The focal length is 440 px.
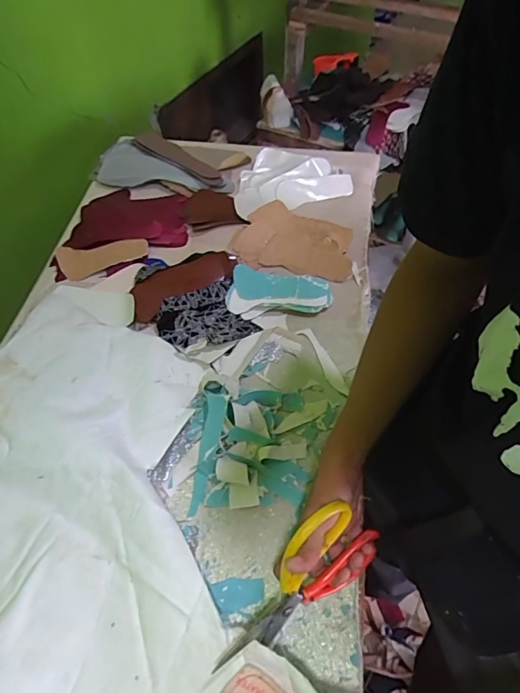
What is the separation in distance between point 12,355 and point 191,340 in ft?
0.902

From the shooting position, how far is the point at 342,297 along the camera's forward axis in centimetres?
77.7

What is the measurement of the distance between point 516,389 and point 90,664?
51.0 centimetres

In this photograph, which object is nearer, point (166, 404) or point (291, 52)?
point (166, 404)

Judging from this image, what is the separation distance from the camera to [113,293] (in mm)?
764

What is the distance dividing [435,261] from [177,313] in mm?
434

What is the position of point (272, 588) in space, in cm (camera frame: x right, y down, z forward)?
(1.5, 29.2, 53.3)

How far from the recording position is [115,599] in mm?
517

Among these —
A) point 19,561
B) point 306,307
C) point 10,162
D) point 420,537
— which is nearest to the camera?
point 420,537

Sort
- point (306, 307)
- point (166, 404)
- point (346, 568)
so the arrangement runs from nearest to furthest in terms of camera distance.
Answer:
point (346, 568) < point (166, 404) < point (306, 307)

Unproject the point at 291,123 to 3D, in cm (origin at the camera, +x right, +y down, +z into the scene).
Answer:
(9.1, -64.5, 128.1)

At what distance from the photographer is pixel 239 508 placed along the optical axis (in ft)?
1.915

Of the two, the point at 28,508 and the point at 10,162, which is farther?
the point at 10,162

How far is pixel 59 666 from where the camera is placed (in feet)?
1.557

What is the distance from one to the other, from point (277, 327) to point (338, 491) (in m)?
0.350

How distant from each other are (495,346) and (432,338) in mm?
159

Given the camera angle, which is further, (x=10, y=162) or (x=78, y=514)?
(x=10, y=162)

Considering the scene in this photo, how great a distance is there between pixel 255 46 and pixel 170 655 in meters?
1.910

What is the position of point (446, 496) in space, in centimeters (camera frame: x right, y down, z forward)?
(16.1, 12.9, 38.2)

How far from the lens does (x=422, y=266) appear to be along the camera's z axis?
1.454 feet

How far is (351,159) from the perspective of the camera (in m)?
1.010

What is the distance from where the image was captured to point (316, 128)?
126.3cm

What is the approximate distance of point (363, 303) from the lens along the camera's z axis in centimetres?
77.4
